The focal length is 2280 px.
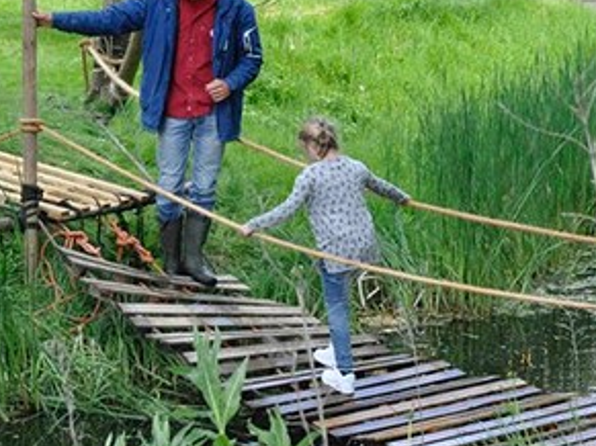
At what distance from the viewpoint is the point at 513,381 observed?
379 inches

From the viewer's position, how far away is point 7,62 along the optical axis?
16240 mm

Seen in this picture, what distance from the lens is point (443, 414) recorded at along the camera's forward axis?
9145mm

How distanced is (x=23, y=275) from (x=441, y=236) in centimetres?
245

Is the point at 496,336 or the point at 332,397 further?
the point at 496,336

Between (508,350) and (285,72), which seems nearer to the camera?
(508,350)

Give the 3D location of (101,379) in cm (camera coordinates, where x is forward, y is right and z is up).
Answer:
(995, -85, -68)

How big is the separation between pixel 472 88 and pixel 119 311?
472 centimetres

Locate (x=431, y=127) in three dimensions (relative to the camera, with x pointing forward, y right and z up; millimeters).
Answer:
(12521, 731, 523)

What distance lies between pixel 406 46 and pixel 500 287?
6499 mm

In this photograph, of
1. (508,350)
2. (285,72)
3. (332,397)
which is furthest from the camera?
(285,72)

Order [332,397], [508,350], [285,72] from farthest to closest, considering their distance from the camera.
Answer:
1. [285,72]
2. [508,350]
3. [332,397]

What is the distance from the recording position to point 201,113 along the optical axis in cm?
1011

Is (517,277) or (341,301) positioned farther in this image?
(517,277)

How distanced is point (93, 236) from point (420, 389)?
92.7 inches

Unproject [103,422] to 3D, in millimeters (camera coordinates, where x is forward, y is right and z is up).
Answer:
(9674, -818, -841)

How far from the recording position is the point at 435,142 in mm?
12217

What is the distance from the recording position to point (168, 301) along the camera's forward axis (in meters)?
10.2

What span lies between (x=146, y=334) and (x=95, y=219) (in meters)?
1.67

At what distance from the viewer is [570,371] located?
10.8m

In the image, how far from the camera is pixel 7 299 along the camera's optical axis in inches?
394

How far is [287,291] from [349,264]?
2.26 meters

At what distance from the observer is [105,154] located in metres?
12.8
